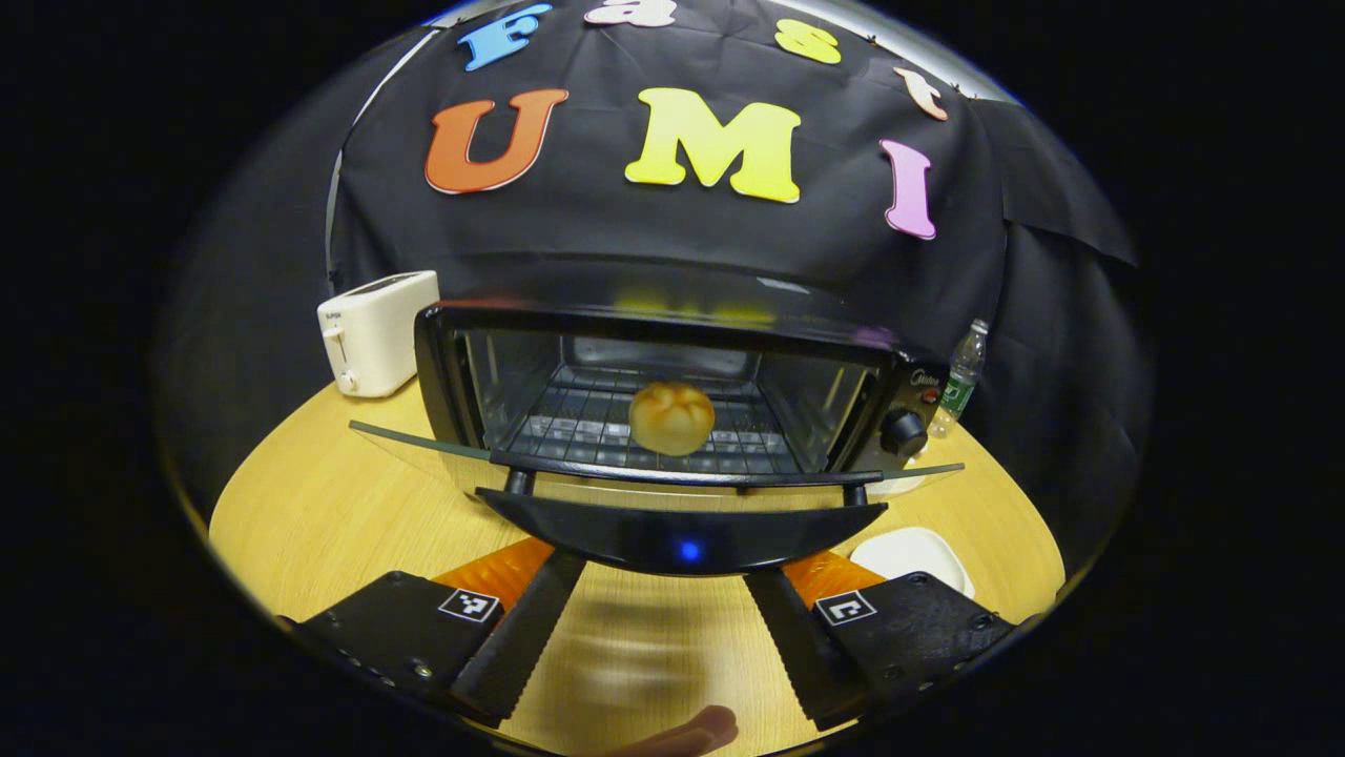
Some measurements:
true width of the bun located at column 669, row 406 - 6.3 cm.
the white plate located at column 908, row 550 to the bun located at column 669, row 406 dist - 26.1 cm.
